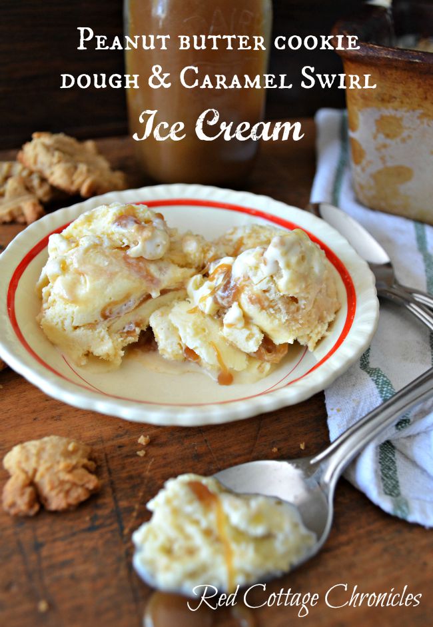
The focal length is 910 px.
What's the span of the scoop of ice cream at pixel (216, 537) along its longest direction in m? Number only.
0.052
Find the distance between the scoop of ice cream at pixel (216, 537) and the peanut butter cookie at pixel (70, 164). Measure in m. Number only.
0.218
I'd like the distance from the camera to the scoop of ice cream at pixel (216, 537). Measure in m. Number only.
0.258
